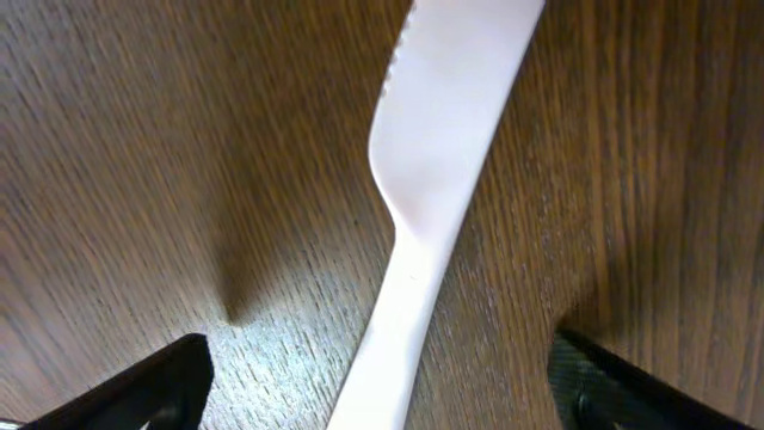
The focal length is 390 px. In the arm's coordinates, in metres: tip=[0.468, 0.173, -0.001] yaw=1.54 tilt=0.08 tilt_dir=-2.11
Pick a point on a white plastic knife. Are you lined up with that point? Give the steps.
White plastic knife: at (466, 36)
Where the gripper would land: (380, 341)
Offset right in the picture ≈ 0.016 m
Offset up in the picture ≈ 0.071 m
Picture right, in the arm's axes = (cos(yaw), sin(yaw)) = (cos(1.54), sin(1.54)) = (0.031, 1.000)
Picture up, in the arm's axes = (-sin(yaw), cos(yaw)) = (-1.000, 0.031)
Move = offset right × picture right + offset up × picture up = 0.016 × (0.031, 1.000) + 0.071 × (-1.000, 0.031) = (-0.071, 0.018) m
New position = tip + move = (0.468, 0.173) + (-0.071, 0.018) = (0.397, 0.191) m
Length of the move = √((-0.071)² + 0.018²) = 0.073 m
Lined up (within 0.02 m)? 0.073 ≥ 0.02, so no
